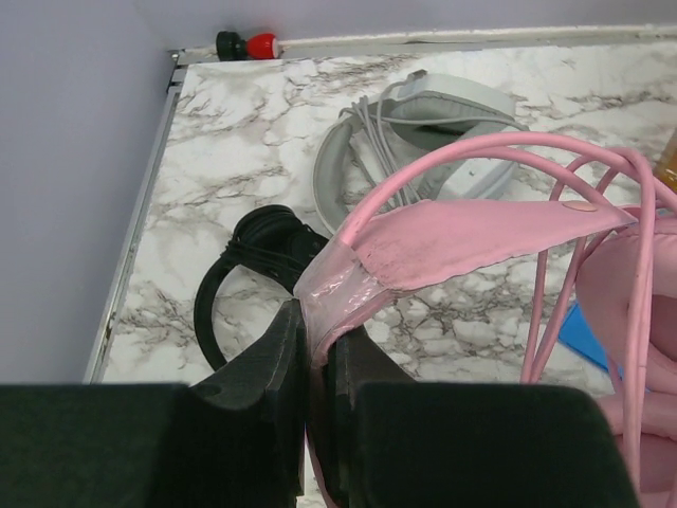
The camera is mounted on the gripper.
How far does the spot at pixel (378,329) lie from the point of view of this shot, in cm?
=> Around 41cm.
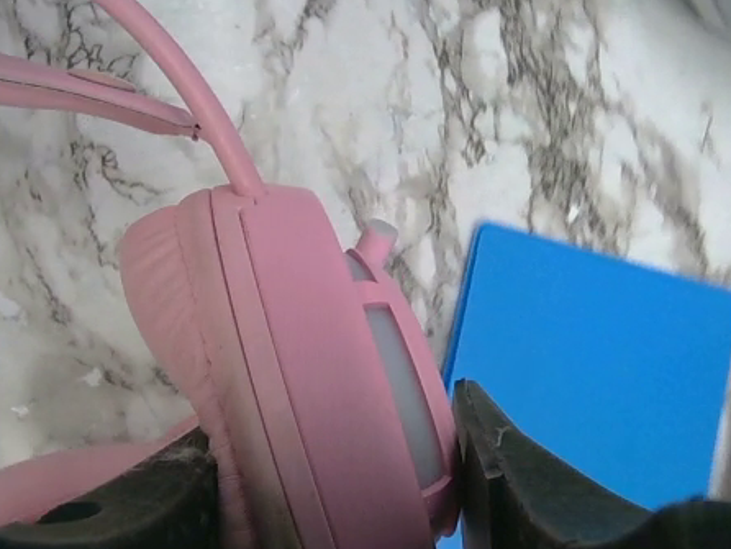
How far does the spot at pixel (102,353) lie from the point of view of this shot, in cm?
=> Around 26cm.
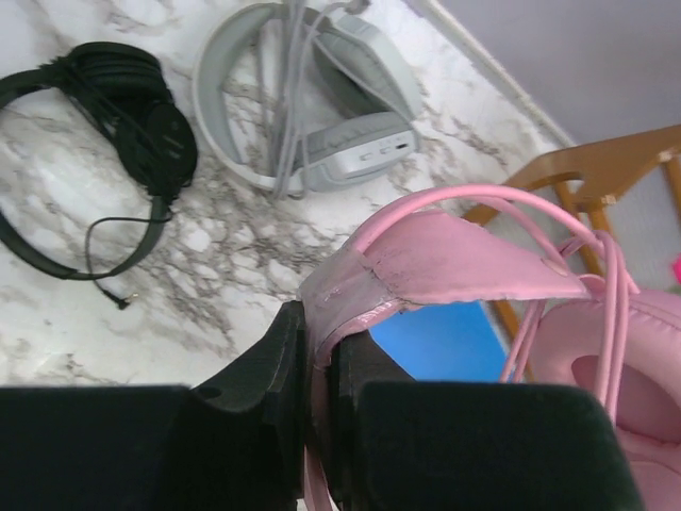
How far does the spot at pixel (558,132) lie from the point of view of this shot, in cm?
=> Around 58cm.
